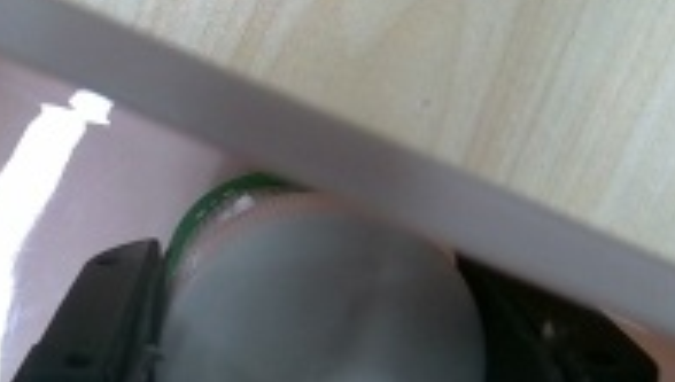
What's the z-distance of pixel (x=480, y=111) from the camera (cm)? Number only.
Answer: 16.2
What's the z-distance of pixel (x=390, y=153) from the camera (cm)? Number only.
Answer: 15.9
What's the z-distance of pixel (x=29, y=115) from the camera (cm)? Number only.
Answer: 14.6
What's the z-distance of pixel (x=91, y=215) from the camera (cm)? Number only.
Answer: 15.0
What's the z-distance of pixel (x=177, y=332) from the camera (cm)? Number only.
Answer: 8.4
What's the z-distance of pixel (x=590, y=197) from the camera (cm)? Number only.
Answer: 16.9
